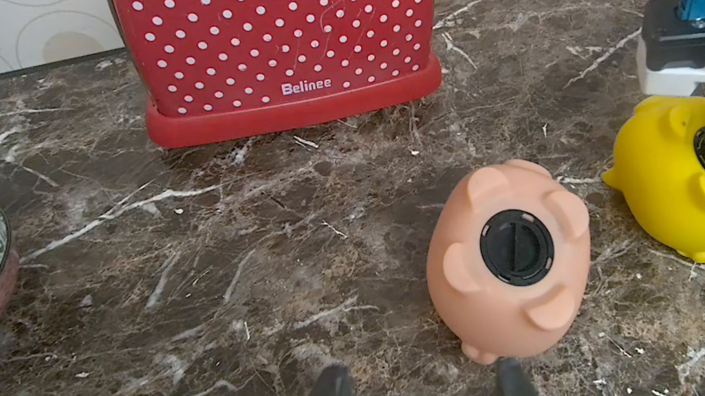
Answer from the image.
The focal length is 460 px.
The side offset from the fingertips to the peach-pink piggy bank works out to 5.5 centimetres to the right.
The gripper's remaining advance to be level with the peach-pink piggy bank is 15.8 centimetres.
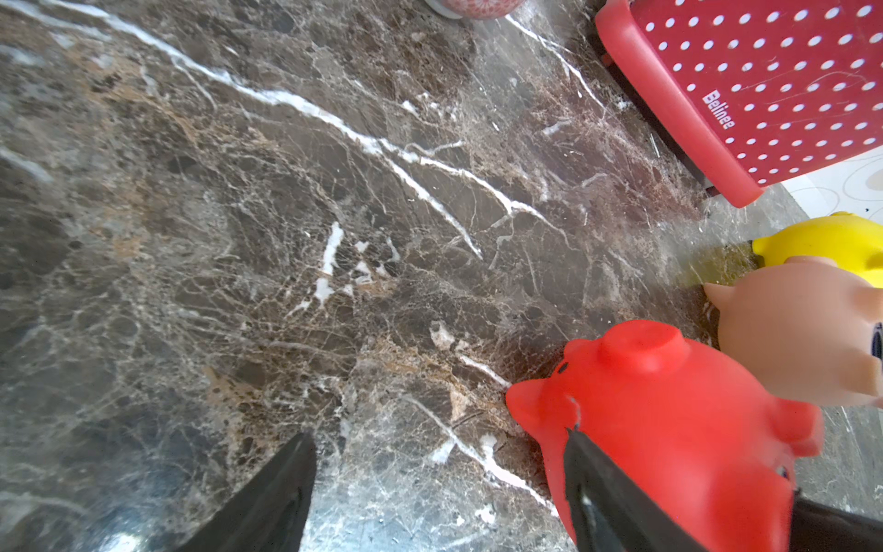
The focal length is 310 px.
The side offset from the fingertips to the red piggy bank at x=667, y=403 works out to 9.0 centimetres to the right.
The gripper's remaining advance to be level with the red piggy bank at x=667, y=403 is 2.5 centimetres.
